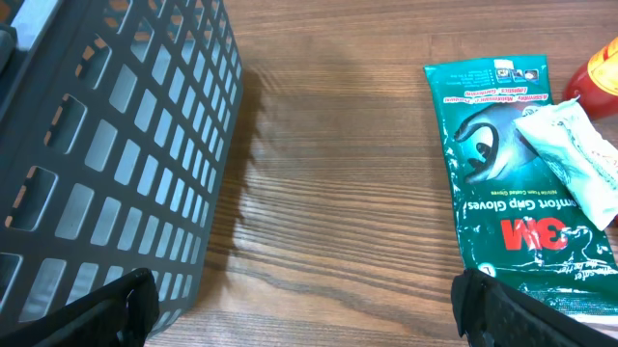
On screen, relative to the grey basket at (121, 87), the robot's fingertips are lower.
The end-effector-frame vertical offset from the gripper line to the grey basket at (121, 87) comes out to 3.9 cm up.
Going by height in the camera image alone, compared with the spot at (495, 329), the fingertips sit higher.
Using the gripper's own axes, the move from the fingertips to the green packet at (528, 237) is 21.3 cm to the right, 11.6 cm down and 17.4 cm forward.
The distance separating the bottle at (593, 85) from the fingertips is 38.2 cm.
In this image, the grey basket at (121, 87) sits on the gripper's left.
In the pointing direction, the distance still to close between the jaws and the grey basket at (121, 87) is 11.0 cm.
